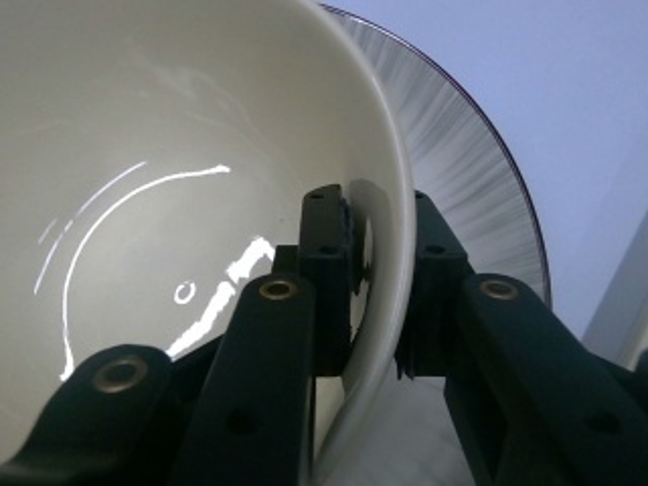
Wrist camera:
is the point at (586, 59) more distant from the lens than the point at (474, 193)
Yes or no? Answer: Yes.
how far away is the bowl at (104, 152) from the plate at (474, 160)
Answer in a sentence. Answer: The distance is about 109 mm.
Could you estimate how far the bowl at (104, 152) is from the camera? Tell me briefly. Answer: 134 mm, roughly.
For this image, determine the depth of the plate at (474, 160). Tell me briefly. Answer: 120 mm from the camera.
which of the point at (264, 306) and the point at (237, 193) does the camera see from farther away
Tell me briefly. Answer: The point at (237, 193), I'd say.
Please give distance of the point at (237, 193) from the point at (264, 306). Answer in a sentence. Answer: I get 68 mm.
